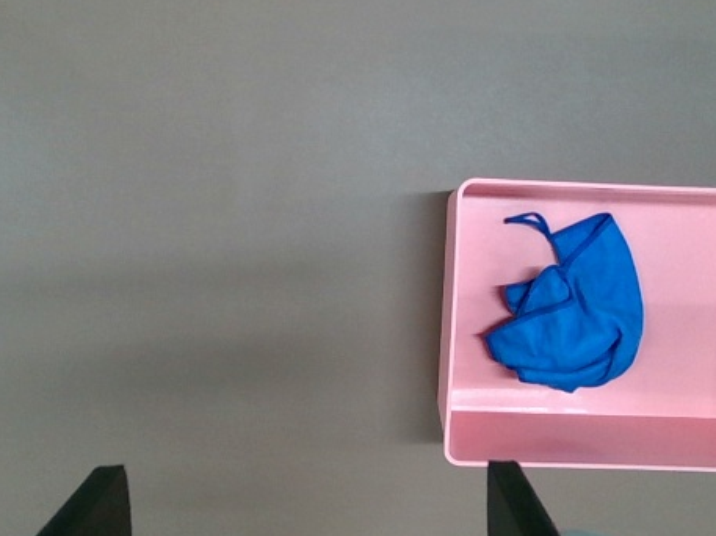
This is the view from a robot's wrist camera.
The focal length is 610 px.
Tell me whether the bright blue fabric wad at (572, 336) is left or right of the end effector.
Easy: right.

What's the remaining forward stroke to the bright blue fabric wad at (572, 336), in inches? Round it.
Approx. 15 in.

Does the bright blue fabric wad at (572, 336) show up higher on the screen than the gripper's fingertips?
Yes.

